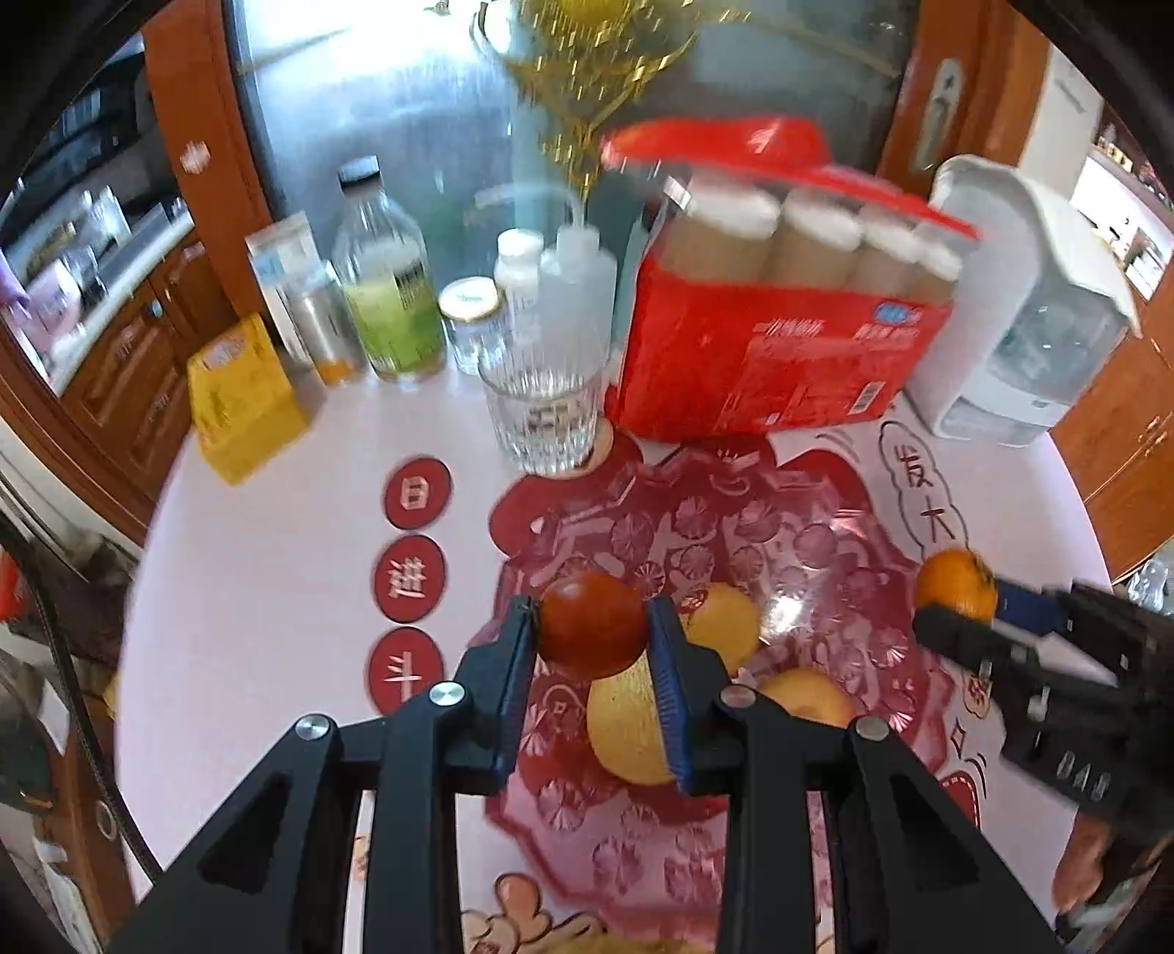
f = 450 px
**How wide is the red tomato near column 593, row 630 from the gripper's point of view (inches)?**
Approx. 1.1in.

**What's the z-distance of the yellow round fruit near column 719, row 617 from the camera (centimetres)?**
Approx. 22.2cm.

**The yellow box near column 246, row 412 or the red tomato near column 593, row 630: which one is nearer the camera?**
The red tomato.

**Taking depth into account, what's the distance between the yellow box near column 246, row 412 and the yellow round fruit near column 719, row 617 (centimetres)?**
Approx. 38.2cm.

